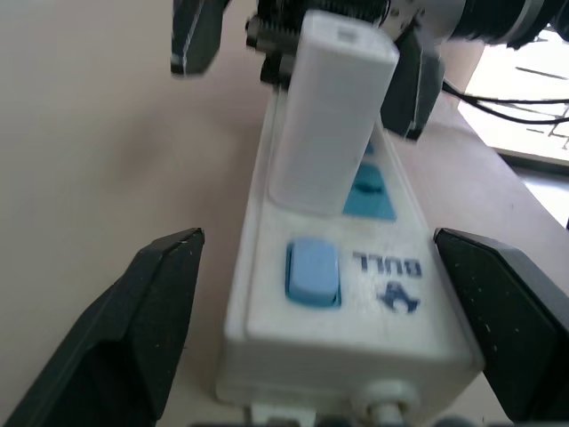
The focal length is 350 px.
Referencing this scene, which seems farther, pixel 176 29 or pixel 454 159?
pixel 454 159

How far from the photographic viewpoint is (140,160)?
0.162m

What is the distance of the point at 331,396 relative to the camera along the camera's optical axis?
3.40 inches

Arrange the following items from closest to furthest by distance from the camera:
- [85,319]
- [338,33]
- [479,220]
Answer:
[85,319]
[338,33]
[479,220]

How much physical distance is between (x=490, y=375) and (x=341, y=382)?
0.032 m

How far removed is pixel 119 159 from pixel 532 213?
0.224 m

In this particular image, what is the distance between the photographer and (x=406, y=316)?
8.2 cm

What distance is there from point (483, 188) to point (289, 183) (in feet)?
0.546

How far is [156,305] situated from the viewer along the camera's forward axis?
70 mm

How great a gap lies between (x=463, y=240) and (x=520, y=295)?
0.024 metres

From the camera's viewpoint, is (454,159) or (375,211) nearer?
(375,211)

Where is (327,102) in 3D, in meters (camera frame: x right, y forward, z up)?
(0.010, 0.085, 0.027)

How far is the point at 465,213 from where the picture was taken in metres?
0.186

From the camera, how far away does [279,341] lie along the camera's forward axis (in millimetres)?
74

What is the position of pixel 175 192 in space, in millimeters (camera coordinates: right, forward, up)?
(-46, 150, 9)

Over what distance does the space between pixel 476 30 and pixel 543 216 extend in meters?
0.123

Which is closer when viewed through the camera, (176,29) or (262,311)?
(262,311)

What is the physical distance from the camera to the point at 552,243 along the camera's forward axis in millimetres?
181

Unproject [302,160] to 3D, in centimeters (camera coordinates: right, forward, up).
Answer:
(0.5, 9.5, 1.5)

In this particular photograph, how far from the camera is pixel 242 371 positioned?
0.081 m

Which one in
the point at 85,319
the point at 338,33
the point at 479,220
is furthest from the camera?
the point at 479,220

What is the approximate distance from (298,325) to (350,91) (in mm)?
55

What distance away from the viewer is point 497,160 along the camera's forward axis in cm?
25.2
